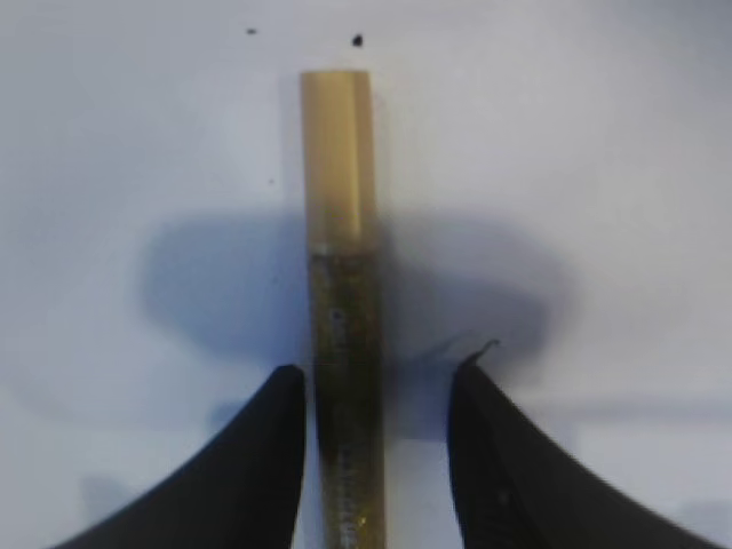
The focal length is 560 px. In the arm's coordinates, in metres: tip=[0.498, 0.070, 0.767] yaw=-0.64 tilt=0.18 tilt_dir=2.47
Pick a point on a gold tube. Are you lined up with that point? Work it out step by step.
Gold tube: pixel (336, 97)
Going straight down, the gripper lands at: (377, 403)
Offset right in the image ≈ -0.007 m
Offset up in the image ≈ 0.065 m
Image right, in the arm's axes = (cos(yaw), sin(yaw)) = (cos(-0.64), sin(-0.64)) = (0.802, -0.597)
Image up, in the arm's axes = (-sin(yaw), cos(yaw)) = (0.597, 0.802)
Move = offset right × image right + offset up × image up = -0.007 × (0.802, -0.597) + 0.065 × (0.597, 0.802) = (0.033, 0.056) m
Goal = tip + move = (0.498, 0.070) + (0.033, 0.056) = (0.531, 0.126) m
Length of the move = √(0.033² + 0.056²) = 0.065 m
Lined up (within 0.02 m)? 0.065 ≥ 0.02, so no
